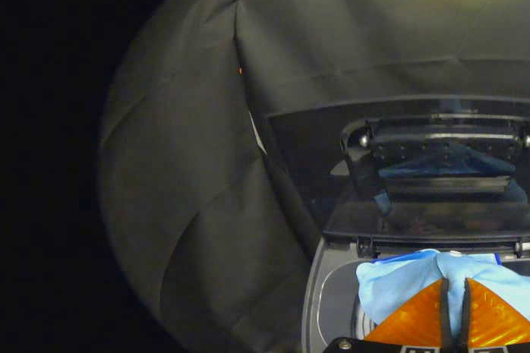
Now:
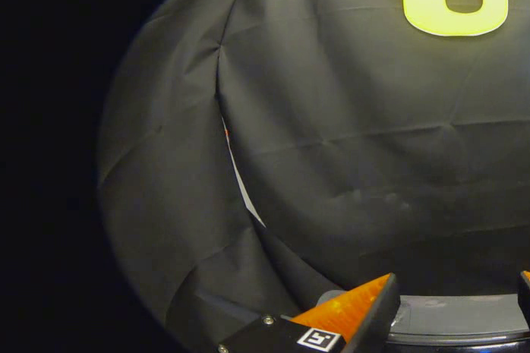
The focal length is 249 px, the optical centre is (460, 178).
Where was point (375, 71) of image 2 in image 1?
[390, 12]
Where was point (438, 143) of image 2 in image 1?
[444, 75]
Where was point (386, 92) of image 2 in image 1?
[399, 30]
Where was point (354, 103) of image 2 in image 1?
[369, 39]
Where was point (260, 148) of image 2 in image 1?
[274, 83]
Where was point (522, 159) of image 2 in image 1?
[520, 95]
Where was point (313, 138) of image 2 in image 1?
[327, 71]
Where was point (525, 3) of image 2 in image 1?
out of view
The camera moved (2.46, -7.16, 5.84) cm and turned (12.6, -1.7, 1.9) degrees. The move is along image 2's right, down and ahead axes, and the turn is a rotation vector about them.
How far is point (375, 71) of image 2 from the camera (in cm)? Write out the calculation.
Same point in image 1: (390, 12)
Lens distortion: too large to triangulate
Estimated depth ~ 50.5 cm
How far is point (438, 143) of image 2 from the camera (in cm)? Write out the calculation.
Same point in image 1: (444, 75)
Lens distortion: too large to triangulate
Estimated depth ~ 61.0 cm
